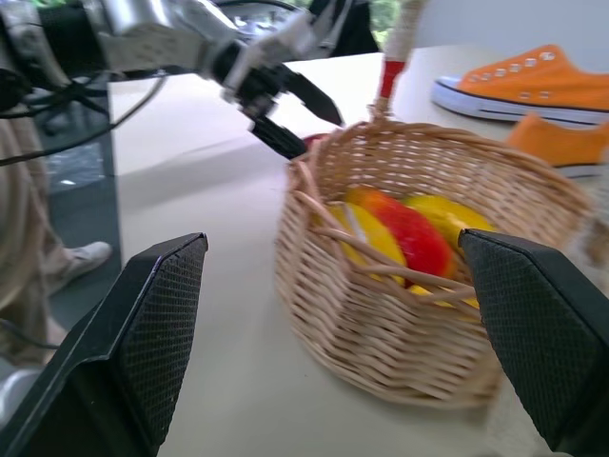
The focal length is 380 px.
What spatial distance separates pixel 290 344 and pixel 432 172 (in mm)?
176

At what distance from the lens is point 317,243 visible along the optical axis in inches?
7.61

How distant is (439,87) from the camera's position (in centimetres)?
55.2

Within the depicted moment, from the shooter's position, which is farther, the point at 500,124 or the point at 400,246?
the point at 500,124

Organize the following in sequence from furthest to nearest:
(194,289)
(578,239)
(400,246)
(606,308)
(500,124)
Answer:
1. (500,124)
2. (400,246)
3. (578,239)
4. (194,289)
5. (606,308)

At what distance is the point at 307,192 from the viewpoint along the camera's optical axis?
20.3 centimetres

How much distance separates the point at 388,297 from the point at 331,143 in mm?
131

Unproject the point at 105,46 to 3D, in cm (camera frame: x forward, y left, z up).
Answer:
(28.5, 14.9, 14.0)

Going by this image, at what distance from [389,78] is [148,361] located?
24.8cm

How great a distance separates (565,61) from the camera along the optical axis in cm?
45.3

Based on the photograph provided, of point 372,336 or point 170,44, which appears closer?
point 372,336

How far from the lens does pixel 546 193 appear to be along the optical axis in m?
0.253

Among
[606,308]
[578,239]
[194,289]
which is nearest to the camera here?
[606,308]

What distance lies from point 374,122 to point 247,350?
187mm

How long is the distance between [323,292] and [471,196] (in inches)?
6.64

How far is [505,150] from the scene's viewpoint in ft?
0.864

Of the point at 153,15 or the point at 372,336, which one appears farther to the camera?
the point at 153,15

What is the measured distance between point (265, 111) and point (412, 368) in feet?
0.801

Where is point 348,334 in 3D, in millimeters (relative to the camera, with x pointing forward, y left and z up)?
(194, -25, -55)

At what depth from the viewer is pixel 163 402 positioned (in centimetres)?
6.9

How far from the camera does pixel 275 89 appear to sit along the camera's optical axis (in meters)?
0.324

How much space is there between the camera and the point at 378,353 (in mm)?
188

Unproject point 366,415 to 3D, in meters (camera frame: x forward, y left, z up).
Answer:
(0.216, -0.039, -0.109)
